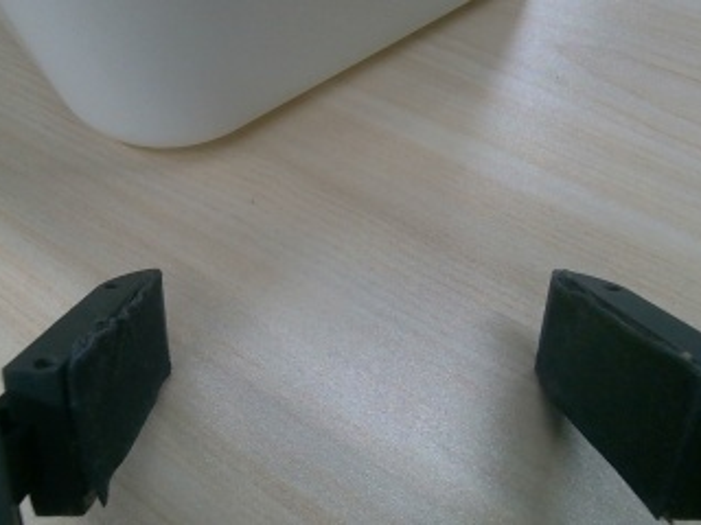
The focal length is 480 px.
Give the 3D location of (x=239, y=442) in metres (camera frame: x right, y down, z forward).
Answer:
(-0.023, 0.037, 0.095)

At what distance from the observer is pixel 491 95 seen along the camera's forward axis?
149 millimetres

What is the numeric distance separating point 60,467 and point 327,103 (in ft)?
0.383

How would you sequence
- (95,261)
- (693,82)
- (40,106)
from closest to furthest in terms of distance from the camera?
(95,261) → (40,106) → (693,82)

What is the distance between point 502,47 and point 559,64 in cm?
1.9

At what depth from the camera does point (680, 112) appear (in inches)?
5.94

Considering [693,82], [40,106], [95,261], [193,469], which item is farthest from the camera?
[693,82]

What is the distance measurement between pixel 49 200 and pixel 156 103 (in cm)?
4.2

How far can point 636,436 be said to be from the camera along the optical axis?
0.070 metres

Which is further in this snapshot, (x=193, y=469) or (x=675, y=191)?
(x=675, y=191)

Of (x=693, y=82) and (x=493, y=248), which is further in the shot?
(x=693, y=82)

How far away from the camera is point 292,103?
14.2cm

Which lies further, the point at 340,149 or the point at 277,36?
the point at 340,149

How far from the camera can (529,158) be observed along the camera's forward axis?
0.138m

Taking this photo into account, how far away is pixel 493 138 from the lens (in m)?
0.141

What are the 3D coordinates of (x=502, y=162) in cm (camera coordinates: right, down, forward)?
(4.2, -2.8, 13.6)

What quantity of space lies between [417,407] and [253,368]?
36 mm

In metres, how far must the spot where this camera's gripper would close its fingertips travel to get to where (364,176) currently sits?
0.035

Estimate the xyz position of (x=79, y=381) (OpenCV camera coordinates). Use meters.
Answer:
(-0.035, 0.015, 0.058)

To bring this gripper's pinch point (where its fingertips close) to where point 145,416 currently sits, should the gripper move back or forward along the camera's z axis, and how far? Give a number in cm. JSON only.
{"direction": "back", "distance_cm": 2.7}

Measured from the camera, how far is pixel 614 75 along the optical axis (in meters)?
0.158

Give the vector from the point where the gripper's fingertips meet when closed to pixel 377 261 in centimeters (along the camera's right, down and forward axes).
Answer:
(0.8, -0.7, 0.6)

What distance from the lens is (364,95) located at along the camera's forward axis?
146mm

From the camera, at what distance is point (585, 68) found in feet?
0.520

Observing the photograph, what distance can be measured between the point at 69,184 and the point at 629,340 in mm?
130

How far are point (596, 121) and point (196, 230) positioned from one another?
0.394ft

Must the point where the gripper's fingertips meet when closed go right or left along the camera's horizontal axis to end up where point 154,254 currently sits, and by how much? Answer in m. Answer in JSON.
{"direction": "left", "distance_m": 0.047}
